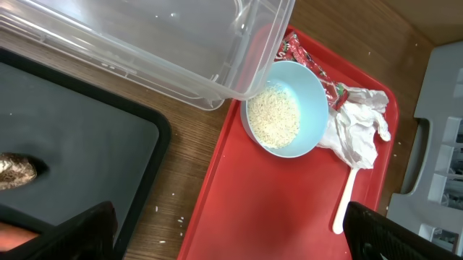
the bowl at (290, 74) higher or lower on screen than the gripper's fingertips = higher
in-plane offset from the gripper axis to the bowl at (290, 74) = right: 7.7 centimetres and up: 0.3 centimetres
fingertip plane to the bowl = 23.9 centimetres
